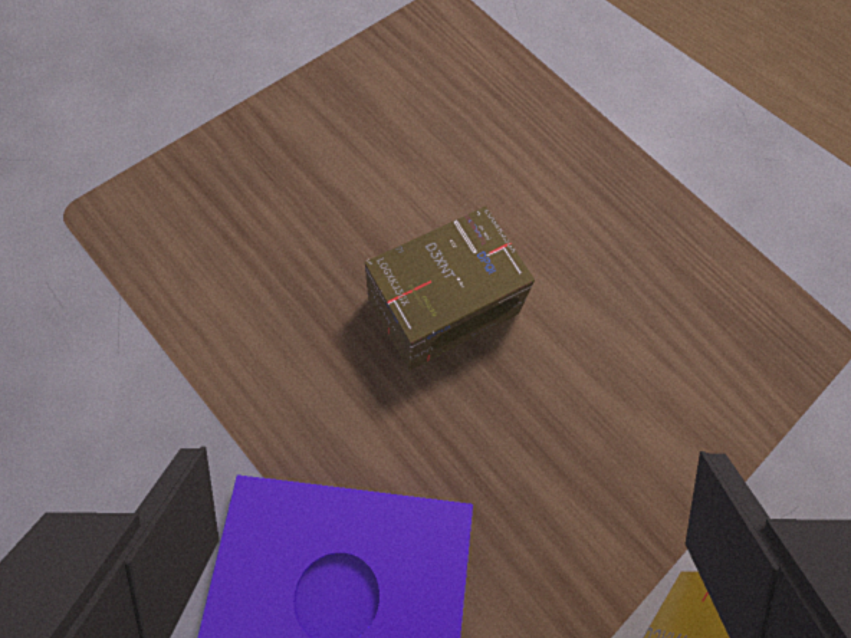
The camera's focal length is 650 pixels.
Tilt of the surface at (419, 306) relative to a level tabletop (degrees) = 0 deg
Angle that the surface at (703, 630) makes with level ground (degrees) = 90 deg
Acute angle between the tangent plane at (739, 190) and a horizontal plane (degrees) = 0 deg
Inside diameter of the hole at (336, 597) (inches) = 1.4 inches
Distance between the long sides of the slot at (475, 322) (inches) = 0.8 inches
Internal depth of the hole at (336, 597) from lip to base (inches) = 0.3 inches
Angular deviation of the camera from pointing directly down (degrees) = 22 deg
